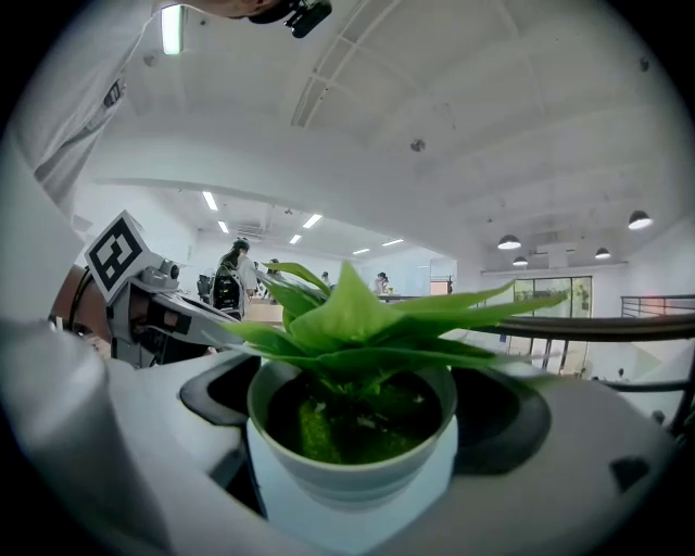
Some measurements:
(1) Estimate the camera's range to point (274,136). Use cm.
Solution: I'd say 172.5 centimetres.
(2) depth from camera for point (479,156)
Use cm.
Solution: About 226.1 centimetres.
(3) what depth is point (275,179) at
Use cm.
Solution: Point (275,179) sits about 181.8 centimetres away.
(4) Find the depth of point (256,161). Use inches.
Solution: Depth: 65.7 inches.
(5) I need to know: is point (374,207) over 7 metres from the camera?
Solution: Nope
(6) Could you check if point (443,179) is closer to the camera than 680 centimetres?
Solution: Yep
